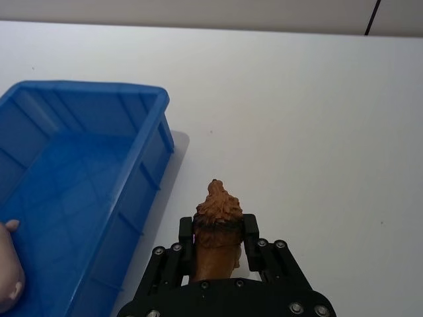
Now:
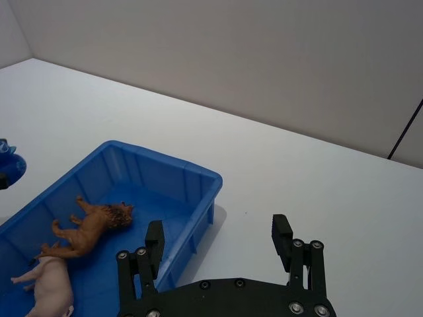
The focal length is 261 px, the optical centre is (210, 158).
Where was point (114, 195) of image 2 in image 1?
[52, 149]
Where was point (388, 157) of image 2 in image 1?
[366, 32]
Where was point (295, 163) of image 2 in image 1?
[260, 64]
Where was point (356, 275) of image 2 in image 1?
[347, 167]
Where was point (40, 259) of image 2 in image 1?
out of view
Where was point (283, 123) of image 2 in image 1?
[239, 24]
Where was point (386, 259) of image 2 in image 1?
[378, 142]
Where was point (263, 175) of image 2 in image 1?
[225, 86]
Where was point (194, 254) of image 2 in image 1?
[158, 191]
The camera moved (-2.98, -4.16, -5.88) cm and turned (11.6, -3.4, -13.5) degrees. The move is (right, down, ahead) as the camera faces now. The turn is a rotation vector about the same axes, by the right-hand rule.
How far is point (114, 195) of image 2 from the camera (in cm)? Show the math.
Same point in image 1: (52, 149)
Lens distortion: small
Corrected for the turn = (52, 149) rotated by (-11.6, 3.4, 13.5) degrees = (73, 167)
Disparity in x = 73 − 114 = -41 px
Pixels from centre = 73 − 210 = -137 px
Depth = (focal length × move right − pixels from centre × move ahead) ÷ disparity = (261 × (-2.98) − (-137) × (-5.88)) ÷ (-41) = (-777.78 − 805.56) ÷ (-41) = -1583.34 ÷ (-41) = 38.6 cm
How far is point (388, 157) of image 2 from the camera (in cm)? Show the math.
Same point in image 1: (366, 32)
Lens distortion: small
Corrected for the turn = (366, 32) rotated by (-11.6, 3.4, 13.5) degrees = (396, 128)
Disparity in y = 128 − 157 = -29 px
Pixels from centre = 128 − 158 = -30 px
Depth = (focal length × move down − pixels from centre × move ahead) ÷ disparity = (261 × (-4.16) − (-30) × (-5.88)) ÷ (-29) = (-1085.76 − 176.4) ÷ (-29) = -1262.16 ÷ (-29) = 43.5 cm
